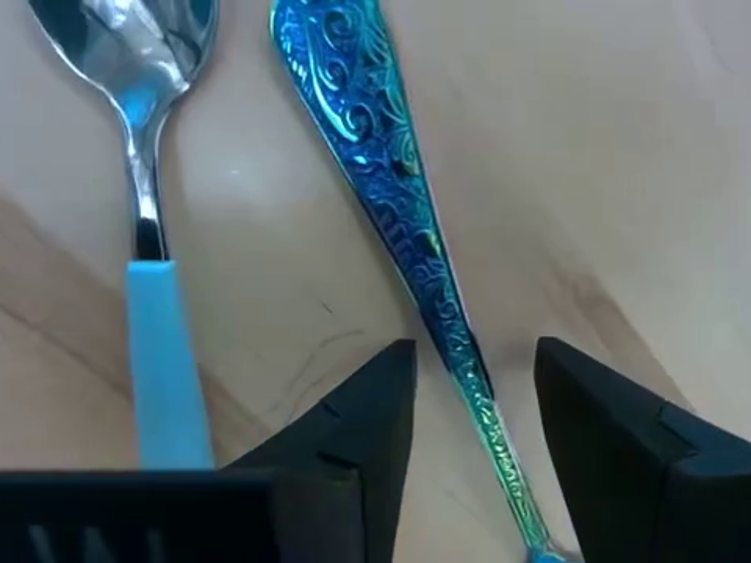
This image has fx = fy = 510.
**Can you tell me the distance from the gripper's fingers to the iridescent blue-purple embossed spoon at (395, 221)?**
4.0 cm

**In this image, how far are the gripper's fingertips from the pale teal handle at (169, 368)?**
6.2 cm

